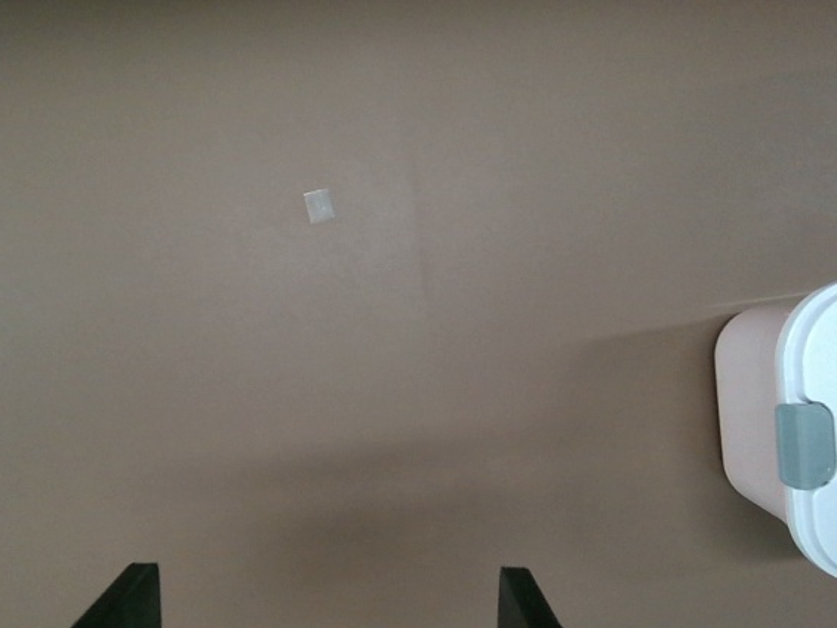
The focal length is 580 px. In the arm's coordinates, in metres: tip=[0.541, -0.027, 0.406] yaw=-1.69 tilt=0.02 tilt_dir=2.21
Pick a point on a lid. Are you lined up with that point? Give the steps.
Lid: pixel (809, 336)
Going straight down, the gripper lands at: (364, 383)
Gap right in the picture ≈ 0.331 m
Gap up in the picture ≈ 0.049 m
Picture right, in the arm's axes = (cos(yaw), sin(yaw)) = (cos(-1.69), sin(-1.69)) = (-0.119, -0.993)
Picture up, in the arm's axes = (-sin(yaw), cos(yaw)) = (0.993, -0.119)
Move = gap right · picture right + gap up · picture up = 0.331 · (-0.119, -0.993) + 0.049 · (0.993, -0.119) = (0.009, -0.335) m
New position = tip + move = (0.541, -0.027) + (0.009, -0.335) = (0.550, -0.362) m
Length of the move = √(0.009² + (-0.335)²) = 0.335 m
Lined up (within 0.02 m)? 0.335 ≥ 0.02, so no
